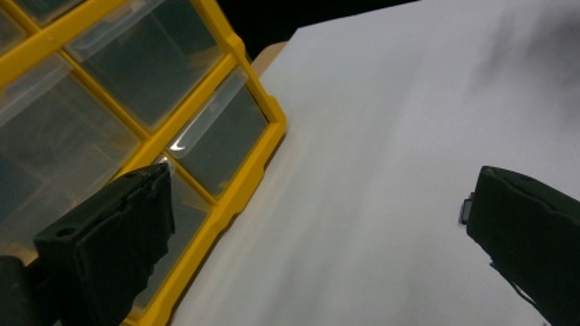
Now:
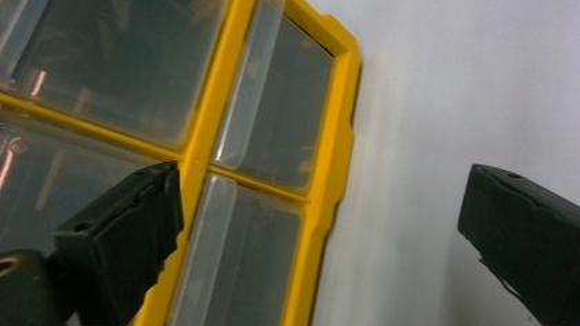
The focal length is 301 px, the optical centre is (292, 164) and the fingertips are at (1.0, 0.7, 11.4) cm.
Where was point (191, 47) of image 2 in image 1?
[181, 80]
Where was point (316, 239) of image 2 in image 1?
[213, 232]
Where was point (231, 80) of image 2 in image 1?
[197, 108]
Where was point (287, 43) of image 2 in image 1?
[241, 102]
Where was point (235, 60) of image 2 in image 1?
[205, 98]
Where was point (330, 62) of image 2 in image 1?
[265, 125]
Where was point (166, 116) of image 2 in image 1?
[148, 109]
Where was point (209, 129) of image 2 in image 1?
[173, 128]
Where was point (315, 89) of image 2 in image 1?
[249, 137]
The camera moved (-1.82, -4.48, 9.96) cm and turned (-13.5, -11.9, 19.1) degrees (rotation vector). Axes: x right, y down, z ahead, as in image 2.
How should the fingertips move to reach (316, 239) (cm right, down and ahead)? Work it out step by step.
Same point in image 1: (213, 232)
Lens distortion: small
Corrected for the turn = (213, 232) rotated by (13.5, 11.9, -19.1) degrees = (291, 171)
Disparity in y = 171 - 239 = -68 px
Pixels from centre = 171 - 164 = 7 px
Depth = (focal length * move down - pixels from centre * move ahead) / disparity = (301 * (-4.48) - 7 * 9.96) / (-68) = (-1348.48 - 69.72) / (-68) = -1418.2 / (-68) = 20.9 cm
Right of the camera = (x - centre x) * depth / focal length = (316 - 292) * 20.9 / 301 = 1.7 cm
Down from the camera = (y - centre y) * depth / focal length = (239 - 164) * 20.9 / 301 = 5.2 cm
From the fingertips = (right, down, depth) - fingertips = (1.7, 5.2, 20.9) - (1.0, 0.7, 11.4) = (0.7, 4.5, 9.5) cm
Between the fingers? no
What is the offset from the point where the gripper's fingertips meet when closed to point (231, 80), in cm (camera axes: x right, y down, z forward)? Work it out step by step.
Same point in image 1: (197, 108)
Lens distortion: small
Corrected for the turn = (197, 108) rotated by (13.5, 11.9, -19.1) degrees = (233, 61)
Disparity in y = 61 - 80 = -19 px
Pixels from centre = 61 - 164 = -103 px
Depth = (focal length * move down - pixels from centre * move ahead) / disparity = (301 * (-4.48) - (-103) * 9.96) / (-19) = (-1348.48 - (-1025.88)) / (-19) = -322.6 / (-19) = 17.0 cm
Right of the camera = (x - centre x) * depth / focal length = (231 - 292) * 17.0 / 301 = -3.4 cm
Down from the camera = (y - centre y) * depth / focal length = (80 - 164) * 17.0 / 301 = -4.7 cm
From the fingertips = (right, down, depth) - fingertips = (-3.4, -4.7, 17.0) - (1.0, 0.7, 11.4) = (-4.4, -5.4, 5.6) cm
Between the fingers? no
